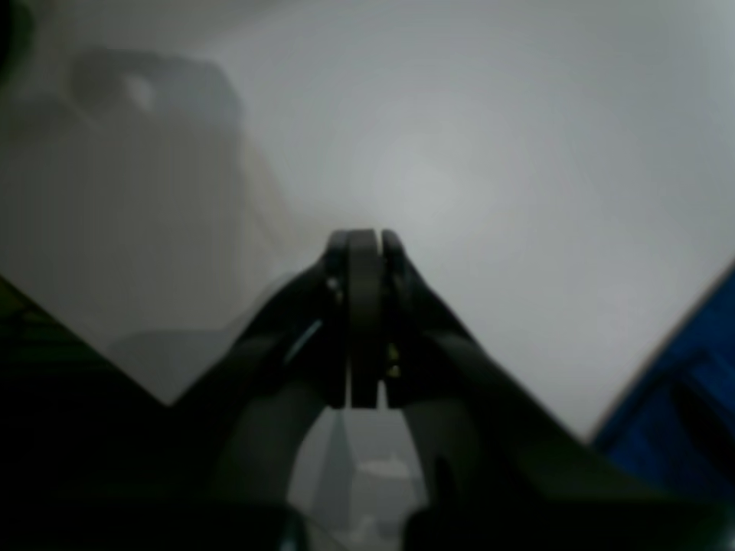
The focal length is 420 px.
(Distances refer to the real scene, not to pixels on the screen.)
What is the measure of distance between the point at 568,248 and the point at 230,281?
0.133 m

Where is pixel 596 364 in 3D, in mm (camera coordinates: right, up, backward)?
(79, -31, -144)

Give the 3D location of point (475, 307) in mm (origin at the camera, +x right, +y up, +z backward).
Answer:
(40, -12, -155)

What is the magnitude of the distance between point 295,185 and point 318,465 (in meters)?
0.112

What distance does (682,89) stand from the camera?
157 mm

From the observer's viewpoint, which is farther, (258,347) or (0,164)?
(0,164)

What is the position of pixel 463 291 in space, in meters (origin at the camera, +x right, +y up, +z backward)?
(0.036, -0.006, -0.156)

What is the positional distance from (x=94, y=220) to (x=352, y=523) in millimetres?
173

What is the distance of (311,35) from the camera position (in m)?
0.191

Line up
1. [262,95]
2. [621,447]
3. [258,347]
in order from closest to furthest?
[258,347] → [621,447] → [262,95]

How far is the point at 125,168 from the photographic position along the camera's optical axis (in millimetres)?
194

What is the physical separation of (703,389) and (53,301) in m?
0.258

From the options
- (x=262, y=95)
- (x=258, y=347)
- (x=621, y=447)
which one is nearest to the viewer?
(x=258, y=347)

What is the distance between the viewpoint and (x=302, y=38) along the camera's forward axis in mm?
192

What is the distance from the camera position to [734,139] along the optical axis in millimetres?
151

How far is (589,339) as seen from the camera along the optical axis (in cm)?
14.6

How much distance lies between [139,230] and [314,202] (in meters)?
0.082

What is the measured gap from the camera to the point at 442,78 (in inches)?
6.91

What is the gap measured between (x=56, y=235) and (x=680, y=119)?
0.269 m

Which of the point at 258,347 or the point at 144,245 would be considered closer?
the point at 258,347

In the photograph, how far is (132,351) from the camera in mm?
175

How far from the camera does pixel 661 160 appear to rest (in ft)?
0.504

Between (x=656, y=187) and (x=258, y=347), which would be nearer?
(x=258, y=347)
